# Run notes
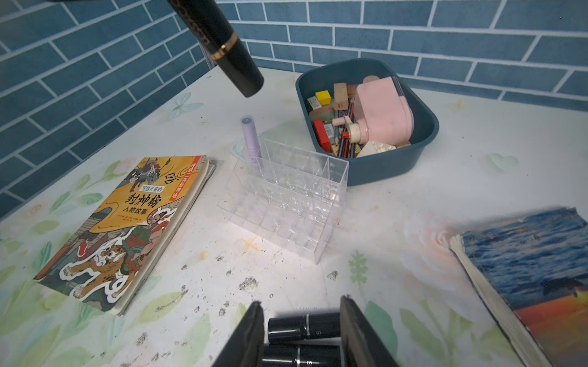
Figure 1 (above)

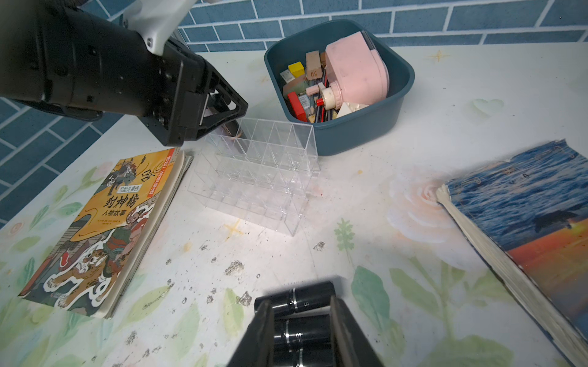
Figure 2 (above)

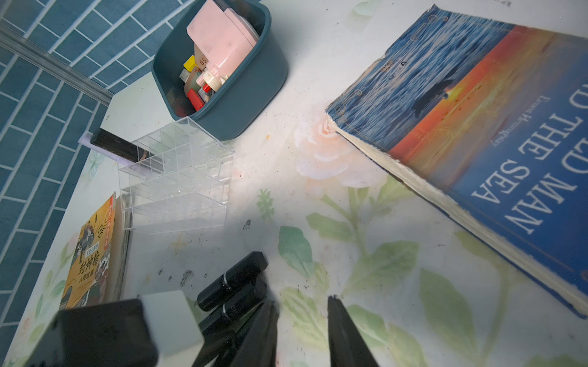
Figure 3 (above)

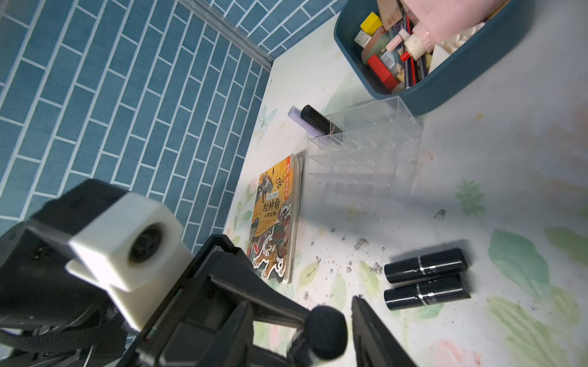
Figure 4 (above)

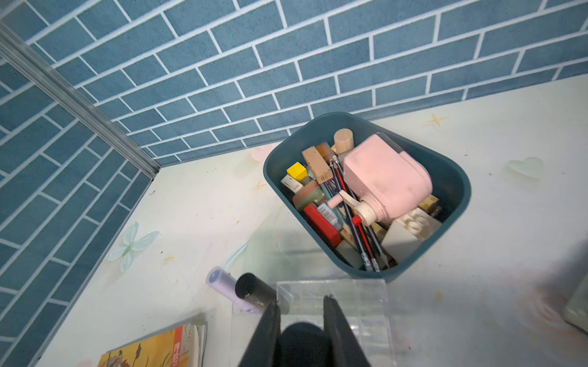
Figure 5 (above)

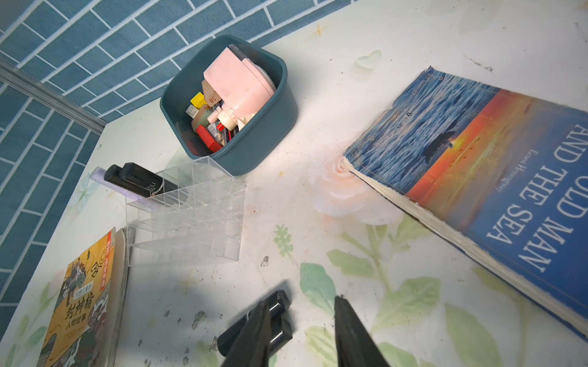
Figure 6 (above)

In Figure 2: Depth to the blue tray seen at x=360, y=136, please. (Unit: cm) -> 27.2
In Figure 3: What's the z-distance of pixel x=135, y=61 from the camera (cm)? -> 54.9
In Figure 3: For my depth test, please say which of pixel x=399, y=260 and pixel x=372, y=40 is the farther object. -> pixel x=372, y=40
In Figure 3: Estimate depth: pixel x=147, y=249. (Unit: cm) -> 30.5
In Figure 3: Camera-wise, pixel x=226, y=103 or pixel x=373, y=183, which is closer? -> pixel x=373, y=183
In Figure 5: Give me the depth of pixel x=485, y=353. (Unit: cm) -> 18.1
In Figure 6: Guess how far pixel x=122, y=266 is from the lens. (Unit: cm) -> 31.3
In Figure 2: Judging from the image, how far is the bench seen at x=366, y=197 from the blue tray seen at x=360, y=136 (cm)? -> 7.7
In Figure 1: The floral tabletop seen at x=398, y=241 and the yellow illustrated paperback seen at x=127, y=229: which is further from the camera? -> yellow illustrated paperback
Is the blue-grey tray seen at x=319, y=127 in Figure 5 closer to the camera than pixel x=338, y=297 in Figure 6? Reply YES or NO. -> NO.
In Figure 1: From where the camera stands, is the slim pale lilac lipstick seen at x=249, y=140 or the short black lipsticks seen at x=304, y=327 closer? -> short black lipsticks
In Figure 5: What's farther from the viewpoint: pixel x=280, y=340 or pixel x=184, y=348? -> pixel x=184, y=348
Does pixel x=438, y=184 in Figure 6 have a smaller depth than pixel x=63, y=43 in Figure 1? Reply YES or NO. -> YES.
